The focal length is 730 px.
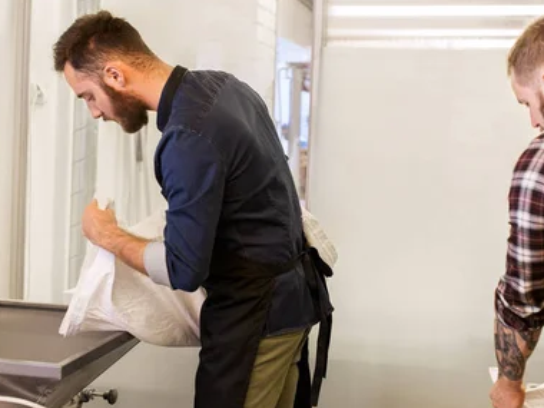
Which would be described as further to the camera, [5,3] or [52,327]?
[5,3]

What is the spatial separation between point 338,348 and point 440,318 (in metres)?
0.36

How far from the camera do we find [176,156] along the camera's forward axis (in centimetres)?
148

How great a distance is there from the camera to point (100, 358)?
5.44 feet

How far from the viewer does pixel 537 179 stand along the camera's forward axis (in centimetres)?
116

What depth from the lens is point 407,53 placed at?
2331mm

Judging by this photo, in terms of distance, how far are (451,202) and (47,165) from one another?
4.78ft

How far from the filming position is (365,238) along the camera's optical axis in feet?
7.91

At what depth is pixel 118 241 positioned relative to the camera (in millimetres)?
1634

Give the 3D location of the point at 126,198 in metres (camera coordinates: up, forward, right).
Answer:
(0.02, 2.64, -0.52)

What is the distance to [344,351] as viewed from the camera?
2.46 m

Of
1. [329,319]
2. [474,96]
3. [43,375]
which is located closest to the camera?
[43,375]

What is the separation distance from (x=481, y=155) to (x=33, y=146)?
1.60 m

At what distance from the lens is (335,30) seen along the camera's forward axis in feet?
7.84

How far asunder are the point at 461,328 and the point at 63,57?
150cm

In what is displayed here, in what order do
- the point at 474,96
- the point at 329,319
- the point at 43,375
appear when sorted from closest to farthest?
the point at 43,375
the point at 329,319
the point at 474,96

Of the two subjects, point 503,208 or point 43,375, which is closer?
point 43,375

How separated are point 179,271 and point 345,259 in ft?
3.37

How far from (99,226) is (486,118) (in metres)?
1.29

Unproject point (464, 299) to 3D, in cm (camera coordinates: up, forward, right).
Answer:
(-31, 236, 63)

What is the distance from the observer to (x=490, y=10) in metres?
2.26

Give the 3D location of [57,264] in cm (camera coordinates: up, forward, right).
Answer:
(-22, 273, -79)

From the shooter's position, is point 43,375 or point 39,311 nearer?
point 43,375
